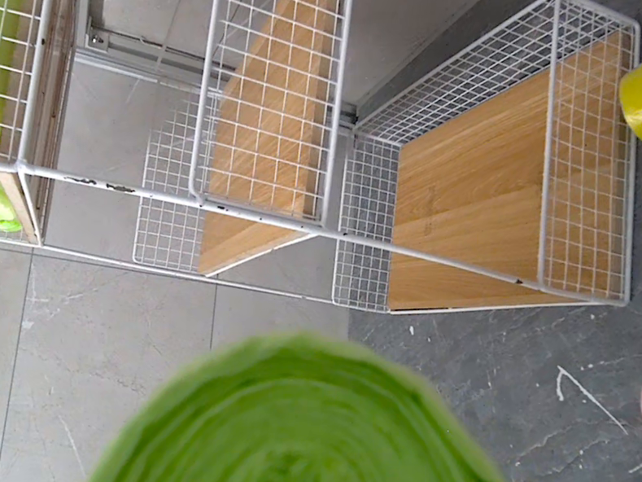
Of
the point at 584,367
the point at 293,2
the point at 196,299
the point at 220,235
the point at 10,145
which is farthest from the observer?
the point at 196,299

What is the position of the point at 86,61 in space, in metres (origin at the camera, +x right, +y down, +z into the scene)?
(-0.332, -0.232, 0.751)

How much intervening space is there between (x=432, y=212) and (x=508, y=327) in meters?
0.16

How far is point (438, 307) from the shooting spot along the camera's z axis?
1.913 ft

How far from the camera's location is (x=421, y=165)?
0.65m

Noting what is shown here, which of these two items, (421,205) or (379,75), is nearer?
(421,205)

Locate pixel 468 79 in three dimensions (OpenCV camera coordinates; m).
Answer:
(0.153, -0.159, 0.618)

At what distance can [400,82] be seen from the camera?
75.4 cm

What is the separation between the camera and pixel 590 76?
45.7cm

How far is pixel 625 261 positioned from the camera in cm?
41.3

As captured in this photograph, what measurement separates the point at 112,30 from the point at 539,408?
26.78 inches

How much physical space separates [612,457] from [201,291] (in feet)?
1.72

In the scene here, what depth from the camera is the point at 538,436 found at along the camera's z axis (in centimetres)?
45.3

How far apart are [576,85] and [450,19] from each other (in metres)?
0.26

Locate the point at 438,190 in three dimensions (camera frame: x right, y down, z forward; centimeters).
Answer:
(12.3, -4.9, 61.8)

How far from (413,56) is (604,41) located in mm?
323

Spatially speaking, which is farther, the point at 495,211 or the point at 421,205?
the point at 421,205

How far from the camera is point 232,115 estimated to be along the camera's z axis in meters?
0.53

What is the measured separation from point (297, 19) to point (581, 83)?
239 mm

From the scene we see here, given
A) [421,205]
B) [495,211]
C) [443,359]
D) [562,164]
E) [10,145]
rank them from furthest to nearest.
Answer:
1. [421,205]
2. [443,359]
3. [495,211]
4. [562,164]
5. [10,145]

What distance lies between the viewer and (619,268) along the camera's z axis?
1.355 feet

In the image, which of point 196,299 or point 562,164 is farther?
point 196,299

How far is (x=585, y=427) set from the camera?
42.0cm
